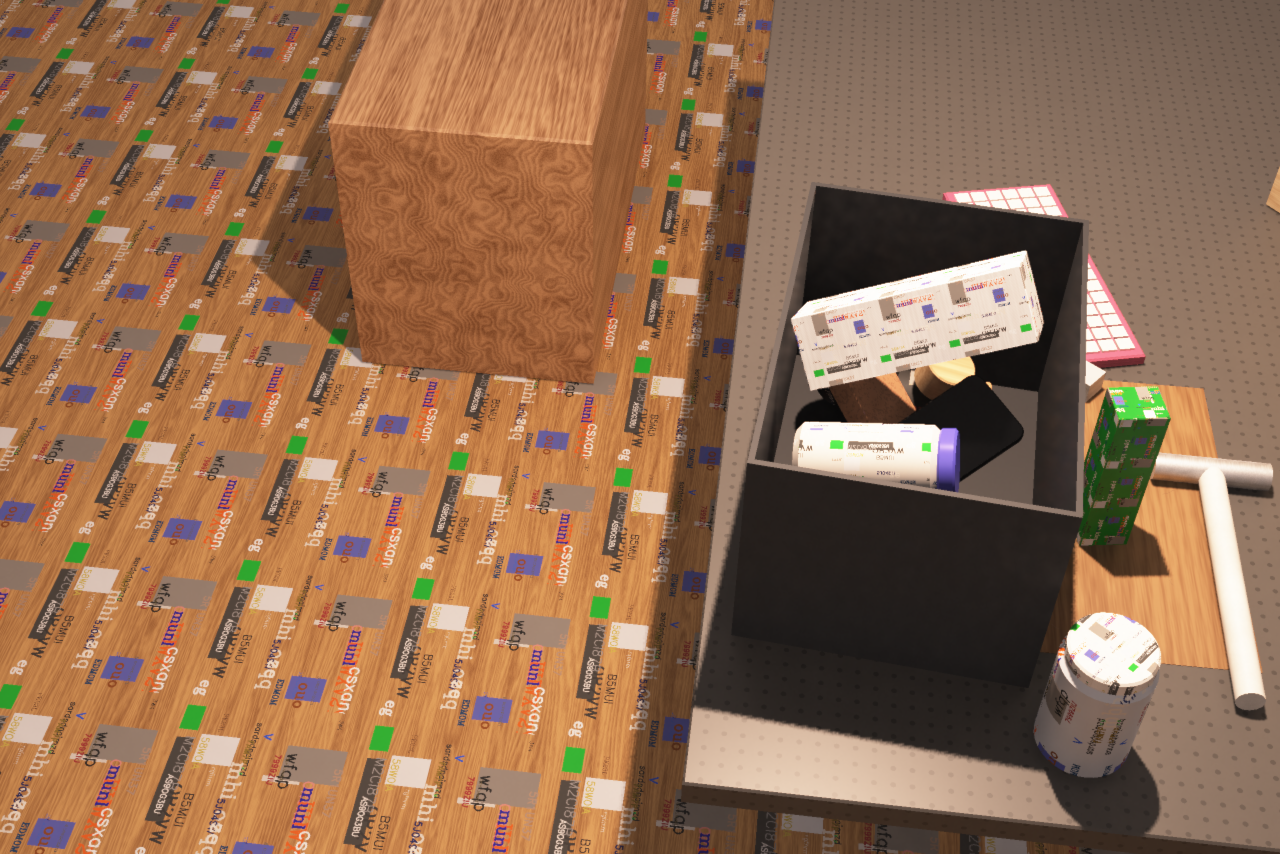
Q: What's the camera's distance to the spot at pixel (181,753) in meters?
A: 2.20 m
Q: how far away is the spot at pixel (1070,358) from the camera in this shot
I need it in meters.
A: 1.42 m
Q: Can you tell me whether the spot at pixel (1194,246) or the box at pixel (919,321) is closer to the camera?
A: The box at pixel (919,321)
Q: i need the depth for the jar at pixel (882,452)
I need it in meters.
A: 1.33 m
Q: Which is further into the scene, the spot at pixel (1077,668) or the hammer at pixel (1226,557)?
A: The hammer at pixel (1226,557)
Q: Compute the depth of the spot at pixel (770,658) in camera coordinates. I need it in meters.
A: 1.40 m
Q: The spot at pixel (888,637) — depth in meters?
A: 1.37 m
